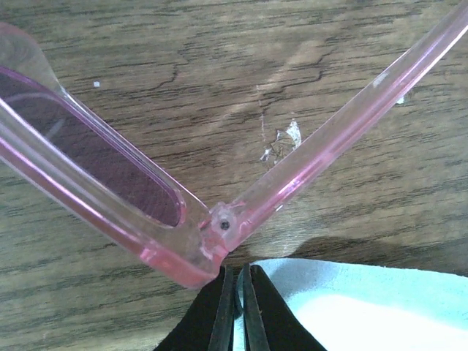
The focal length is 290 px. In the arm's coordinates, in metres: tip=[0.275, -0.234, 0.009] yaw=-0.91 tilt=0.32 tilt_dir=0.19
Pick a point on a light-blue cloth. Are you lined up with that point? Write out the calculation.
Light-blue cloth: pixel (361, 307)
Where the gripper would land: (237, 278)
Gap right in the picture ≈ 0.045 m
Gap up in the picture ≈ -0.015 m
Picture right, in the arm's axes = (cos(yaw), sin(yaw)) = (cos(-0.91), sin(-0.91)) = (0.614, -0.790)
Picture up, in the arm's axes = (-sin(yaw), cos(yaw)) = (0.790, 0.614)
Move = gap right · picture right + gap up · picture up = 0.045 · (0.614, -0.790) + (-0.015) · (0.790, 0.614) = (0.016, -0.045) m
New position = tip + move = (0.275, -0.234) + (0.016, -0.045) = (0.291, -0.279) m
Distance to move = √(0.016² + (-0.045)²) = 0.048 m
Lined up (within 0.02 m)? 0.048 ≥ 0.02, so no
